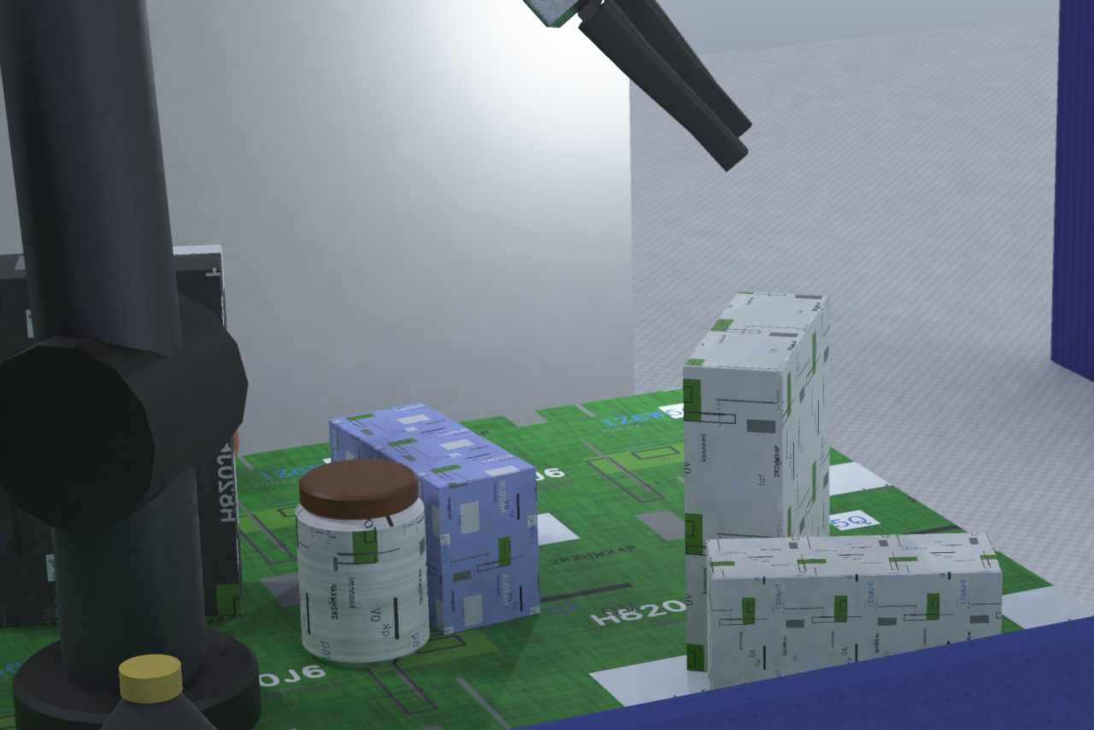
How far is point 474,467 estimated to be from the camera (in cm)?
182.8

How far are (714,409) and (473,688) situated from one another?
0.717 feet

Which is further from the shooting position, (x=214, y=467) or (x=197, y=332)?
(x=214, y=467)

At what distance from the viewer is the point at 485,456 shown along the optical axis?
6.056 ft

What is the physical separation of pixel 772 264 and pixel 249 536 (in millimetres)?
3219

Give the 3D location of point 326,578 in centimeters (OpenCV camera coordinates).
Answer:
(-13.0, 12.6, 176.2)

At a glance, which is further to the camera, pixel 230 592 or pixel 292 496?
pixel 292 496

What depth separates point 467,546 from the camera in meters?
1.815

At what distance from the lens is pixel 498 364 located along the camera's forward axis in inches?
96.37

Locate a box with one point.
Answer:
(459,512)

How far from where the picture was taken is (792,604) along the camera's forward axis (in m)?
1.640

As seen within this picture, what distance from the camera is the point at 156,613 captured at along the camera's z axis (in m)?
1.653

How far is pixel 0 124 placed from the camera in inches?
87.98

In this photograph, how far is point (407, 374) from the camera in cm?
241.8

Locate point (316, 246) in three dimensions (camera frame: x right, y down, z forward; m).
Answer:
(-0.182, -0.094, 2.358)

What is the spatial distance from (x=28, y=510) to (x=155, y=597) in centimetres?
8.6

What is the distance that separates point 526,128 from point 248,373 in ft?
0.977

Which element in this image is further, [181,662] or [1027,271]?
[1027,271]
